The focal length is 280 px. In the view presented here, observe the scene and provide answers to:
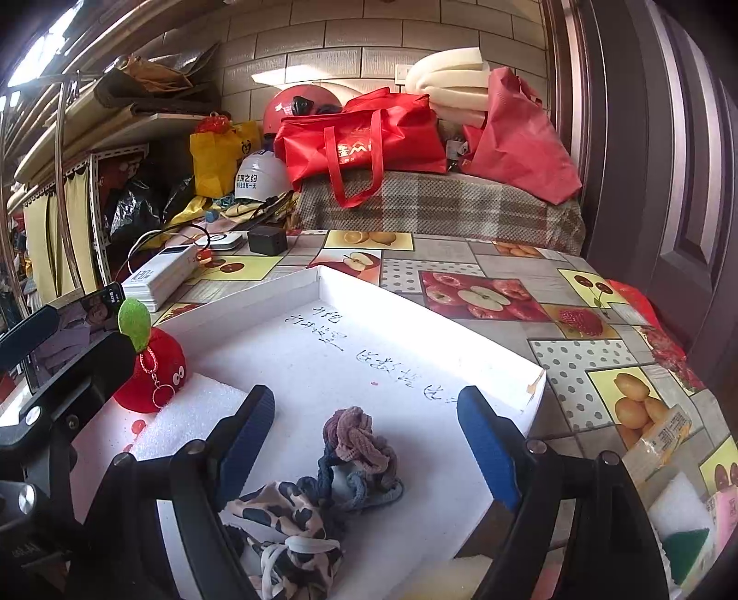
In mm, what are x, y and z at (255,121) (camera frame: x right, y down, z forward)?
(-390, -677, 781)

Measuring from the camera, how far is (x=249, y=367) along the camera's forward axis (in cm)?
22.1

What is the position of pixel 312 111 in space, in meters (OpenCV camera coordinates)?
(-0.146, -0.552, 0.627)

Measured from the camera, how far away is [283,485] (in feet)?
0.367

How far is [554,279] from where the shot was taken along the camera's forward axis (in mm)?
394

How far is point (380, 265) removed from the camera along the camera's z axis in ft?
1.369

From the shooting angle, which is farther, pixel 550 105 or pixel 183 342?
pixel 550 105

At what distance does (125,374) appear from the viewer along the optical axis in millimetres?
70

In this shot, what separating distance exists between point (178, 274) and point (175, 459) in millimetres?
376

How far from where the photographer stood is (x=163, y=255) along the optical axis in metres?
0.361

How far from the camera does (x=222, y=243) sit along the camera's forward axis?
1.535 ft

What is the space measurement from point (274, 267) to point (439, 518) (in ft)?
1.255

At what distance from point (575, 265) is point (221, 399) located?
608mm

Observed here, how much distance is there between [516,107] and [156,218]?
106.1cm

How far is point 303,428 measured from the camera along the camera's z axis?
174 mm

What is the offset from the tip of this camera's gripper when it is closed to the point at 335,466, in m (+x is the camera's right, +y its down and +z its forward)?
(-0.018, 0.050, 0.015)

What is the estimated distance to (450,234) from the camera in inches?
25.27

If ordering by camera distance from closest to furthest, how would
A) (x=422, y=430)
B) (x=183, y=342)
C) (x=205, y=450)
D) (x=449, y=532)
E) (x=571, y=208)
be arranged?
(x=205, y=450) < (x=449, y=532) < (x=422, y=430) < (x=183, y=342) < (x=571, y=208)

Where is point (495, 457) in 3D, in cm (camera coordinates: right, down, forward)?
(4.1, 4.5, 7.4)

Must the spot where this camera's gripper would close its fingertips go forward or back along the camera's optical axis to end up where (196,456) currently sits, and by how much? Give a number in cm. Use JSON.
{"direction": "back", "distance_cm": 6.5}

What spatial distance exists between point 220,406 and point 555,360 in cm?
29.6

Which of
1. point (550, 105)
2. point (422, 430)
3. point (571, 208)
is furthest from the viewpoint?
point (550, 105)

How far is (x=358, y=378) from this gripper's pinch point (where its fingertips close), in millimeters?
91

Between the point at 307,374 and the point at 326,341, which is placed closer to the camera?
the point at 307,374

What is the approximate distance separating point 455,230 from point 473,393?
60.0cm

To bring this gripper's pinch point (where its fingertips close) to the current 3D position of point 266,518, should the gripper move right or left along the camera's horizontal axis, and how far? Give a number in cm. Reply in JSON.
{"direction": "left", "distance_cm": 4.3}

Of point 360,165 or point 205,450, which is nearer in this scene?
point 205,450
